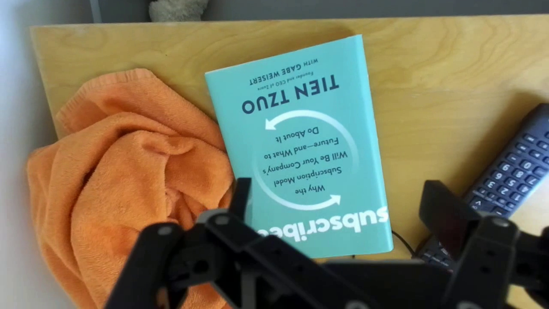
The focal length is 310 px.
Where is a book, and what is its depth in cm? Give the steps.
Location: (292, 97)
Endpoints: (236, 177), (377, 142)
Apparent size = √((377 − 236)² + (177 − 142)²) = 145 px
Physical size ≈ 15.9 cm
Depth = focal length × physical size / apparent size = 310 × 15.9 / 145 = 34.0 cm
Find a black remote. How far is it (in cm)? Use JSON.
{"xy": [498, 192], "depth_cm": 31.4}
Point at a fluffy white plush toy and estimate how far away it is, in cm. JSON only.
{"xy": [164, 13], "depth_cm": 50.1}
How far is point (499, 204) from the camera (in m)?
0.32
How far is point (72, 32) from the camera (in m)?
0.37
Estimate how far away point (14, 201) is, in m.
0.43
